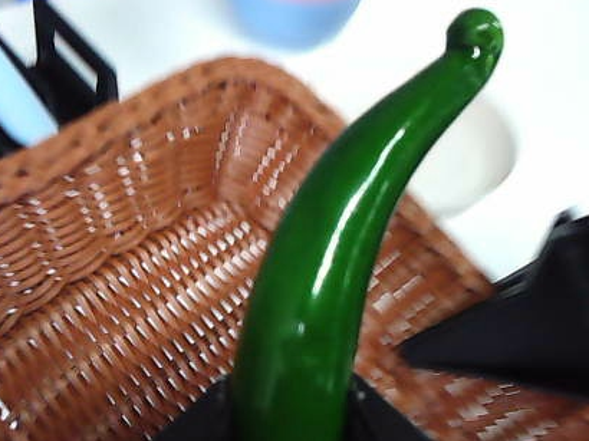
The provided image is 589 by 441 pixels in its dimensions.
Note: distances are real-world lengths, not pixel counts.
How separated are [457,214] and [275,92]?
0.251 meters

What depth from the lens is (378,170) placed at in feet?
0.376

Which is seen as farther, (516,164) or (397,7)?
(397,7)

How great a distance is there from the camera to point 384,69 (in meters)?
0.645

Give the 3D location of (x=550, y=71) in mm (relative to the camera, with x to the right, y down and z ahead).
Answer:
(266, -154, 695)

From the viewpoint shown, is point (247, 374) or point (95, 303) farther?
point (95, 303)

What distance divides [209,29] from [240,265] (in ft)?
1.299

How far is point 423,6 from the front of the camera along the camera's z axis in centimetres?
75.2

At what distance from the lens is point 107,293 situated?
0.313 metres

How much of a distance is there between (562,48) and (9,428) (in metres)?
0.674

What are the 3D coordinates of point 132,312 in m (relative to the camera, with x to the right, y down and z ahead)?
(-0.078, 0.045, 0.313)

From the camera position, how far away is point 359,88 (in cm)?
62.3

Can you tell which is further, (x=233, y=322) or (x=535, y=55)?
(x=535, y=55)

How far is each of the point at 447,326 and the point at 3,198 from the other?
7.15 inches

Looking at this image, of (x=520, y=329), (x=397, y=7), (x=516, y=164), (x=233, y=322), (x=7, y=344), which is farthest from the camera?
(x=397, y=7)

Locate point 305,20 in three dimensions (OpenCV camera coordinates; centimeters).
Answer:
(1.0, -18.3, 61.6)

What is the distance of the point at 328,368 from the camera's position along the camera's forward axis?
0.107 m

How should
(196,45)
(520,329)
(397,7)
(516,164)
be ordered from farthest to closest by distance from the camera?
(397,7) → (196,45) → (516,164) → (520,329)

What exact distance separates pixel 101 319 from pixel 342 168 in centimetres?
22.4

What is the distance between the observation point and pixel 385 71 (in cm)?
64.5

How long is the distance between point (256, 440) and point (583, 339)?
0.499 ft

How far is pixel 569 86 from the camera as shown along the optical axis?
68.0cm

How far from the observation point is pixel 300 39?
641mm
